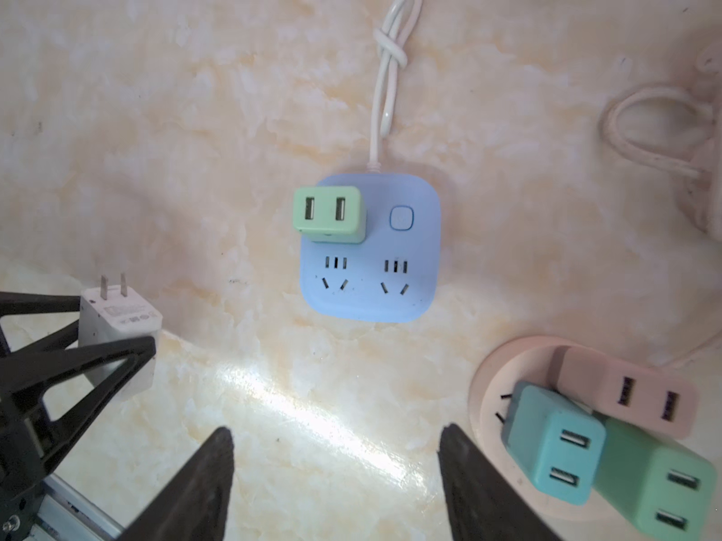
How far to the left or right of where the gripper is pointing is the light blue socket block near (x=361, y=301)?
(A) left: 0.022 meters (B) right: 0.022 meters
B
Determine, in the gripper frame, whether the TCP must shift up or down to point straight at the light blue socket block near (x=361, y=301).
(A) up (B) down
B
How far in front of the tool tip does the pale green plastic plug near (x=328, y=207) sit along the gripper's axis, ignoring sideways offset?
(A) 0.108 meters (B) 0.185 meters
A
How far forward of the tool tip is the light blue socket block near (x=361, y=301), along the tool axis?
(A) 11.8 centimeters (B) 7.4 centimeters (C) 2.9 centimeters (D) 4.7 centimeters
A
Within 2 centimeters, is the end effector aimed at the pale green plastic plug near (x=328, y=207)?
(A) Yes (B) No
B
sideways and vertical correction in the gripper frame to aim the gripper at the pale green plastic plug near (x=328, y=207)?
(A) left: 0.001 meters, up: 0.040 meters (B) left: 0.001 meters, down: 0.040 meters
A
